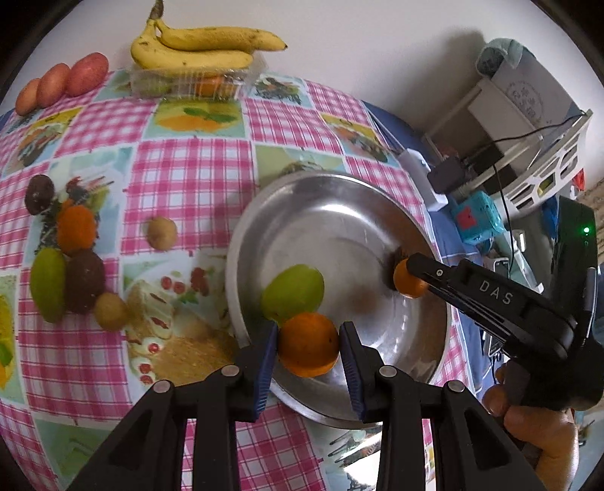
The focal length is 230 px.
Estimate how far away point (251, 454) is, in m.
0.123
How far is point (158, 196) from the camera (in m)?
0.163
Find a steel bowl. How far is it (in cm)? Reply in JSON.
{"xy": [330, 222], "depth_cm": 23.0}
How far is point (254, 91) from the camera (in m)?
0.278
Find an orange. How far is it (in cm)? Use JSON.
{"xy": [309, 340], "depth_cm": 10.6}
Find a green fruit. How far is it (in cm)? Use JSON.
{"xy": [296, 290], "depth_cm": 15.3}
